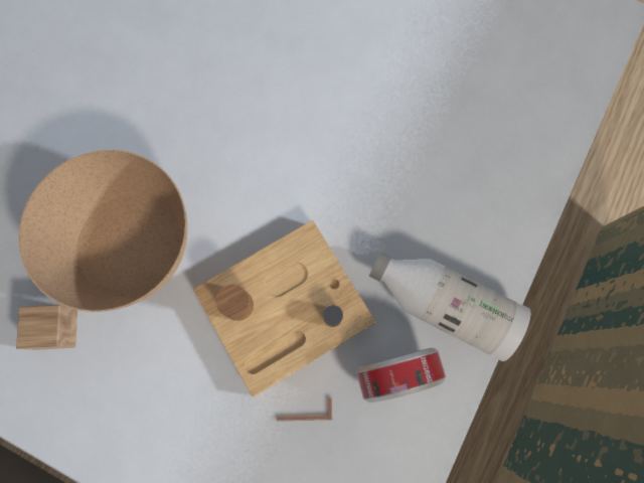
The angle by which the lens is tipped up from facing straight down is 13°.
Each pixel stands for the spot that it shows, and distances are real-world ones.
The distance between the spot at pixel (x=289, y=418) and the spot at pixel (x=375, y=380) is 11.7 cm.
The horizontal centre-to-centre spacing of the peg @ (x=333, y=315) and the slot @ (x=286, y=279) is 6.4 cm.
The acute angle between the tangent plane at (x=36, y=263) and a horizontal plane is 77°.
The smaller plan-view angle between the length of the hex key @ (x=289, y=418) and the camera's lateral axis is 1°.
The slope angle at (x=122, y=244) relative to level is 0°.
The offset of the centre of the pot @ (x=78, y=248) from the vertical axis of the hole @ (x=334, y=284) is 23.5 cm.
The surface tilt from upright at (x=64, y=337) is 0°.
